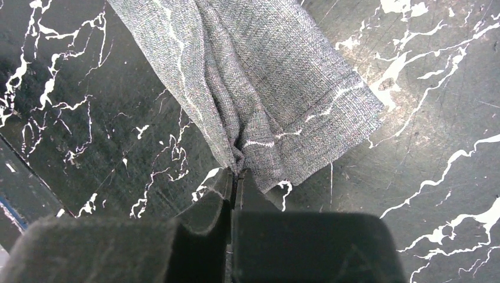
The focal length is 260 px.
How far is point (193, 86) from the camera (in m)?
0.155
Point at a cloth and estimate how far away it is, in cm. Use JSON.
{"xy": [282, 106], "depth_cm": 15.7}
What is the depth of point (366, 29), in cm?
14.7
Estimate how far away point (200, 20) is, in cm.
15.2
